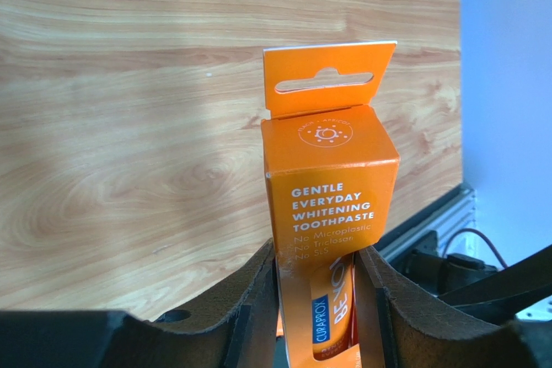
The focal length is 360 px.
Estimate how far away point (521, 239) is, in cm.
77.5
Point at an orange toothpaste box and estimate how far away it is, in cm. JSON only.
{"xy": [331, 156], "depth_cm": 9.8}
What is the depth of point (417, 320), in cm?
7.0
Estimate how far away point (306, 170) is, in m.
0.094
